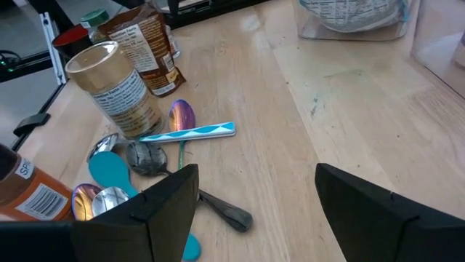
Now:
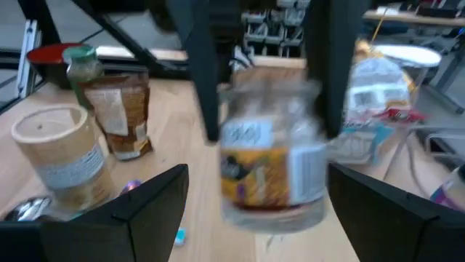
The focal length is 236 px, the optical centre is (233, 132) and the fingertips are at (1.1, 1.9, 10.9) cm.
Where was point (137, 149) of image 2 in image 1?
[171, 80]
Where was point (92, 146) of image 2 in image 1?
[131, 71]
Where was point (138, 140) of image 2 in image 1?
[169, 71]
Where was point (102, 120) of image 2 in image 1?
[132, 61]
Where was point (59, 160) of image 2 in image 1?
[107, 85]
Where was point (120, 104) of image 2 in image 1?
[142, 37]
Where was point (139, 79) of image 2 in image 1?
[151, 8]
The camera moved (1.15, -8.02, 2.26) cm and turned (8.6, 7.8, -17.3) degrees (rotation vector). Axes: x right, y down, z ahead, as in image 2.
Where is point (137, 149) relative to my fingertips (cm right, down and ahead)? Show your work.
In image 1: (171, 80)
Lens distortion: small
Without the rotation = (171, 80) rotated by (-8.6, -7.8, 17.3) degrees = (151, 93)
Parallax in y = 93 − 149 = -56 px
Pixels from centre = 93 − 132 = -39 px
Depth = (focal length × move down − pixels from centre × move ahead) ÷ parallax = (236 × (-8.02) − (-39) × 2.26) ÷ (-56) = (-1892.72 − (-88.14)) ÷ (-56) = -1804.58 ÷ (-56) = 32.2 cm
Right of the camera = (x − centre x) × depth ÷ focal length = (137 − 233) × 32.2 ÷ 236 = -13.1 cm
Down from the camera = (y − centre y) × depth ÷ focal length = (149 − 132) × 32.2 ÷ 236 = 2.3 cm
Offset = (right, down, depth) − fingertips = (-13.1, 2.3, 32.2) − (1.1, 1.9, 10.9) = (-14.2, 0.4, 21.3) cm
Is that point where the fingertips would close? no
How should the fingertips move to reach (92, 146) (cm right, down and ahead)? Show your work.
In image 1: (131, 71)
Lens distortion: small
Without the rotation = (131, 71) rotated by (-8.6, -7.8, 17.3) degrees = (114, 72)
Parallax in y = 72 − 146 = -74 px
Pixels from centre = 72 − 132 = -60 px
Depth = (focal length × move down − pixels from centre × move ahead) ÷ parallax = (236 × (-8.02) − (-60) × 2.26) ÷ (-74) = (-1892.72 − (-135.6)) ÷ (-74) = -1757.12 ÷ (-74) = 23.7 cm
Right of the camera ≈ -14.4 cm
Down from the camera ≈ 1.5 cm
Offset = (right, down, depth) − fingertips = (-14.4, 1.5, 23.7) − (1.1, 1.9, 10.9) = (-15.5, -0.4, 12.8) cm
Is that point where the fingertips would close? no
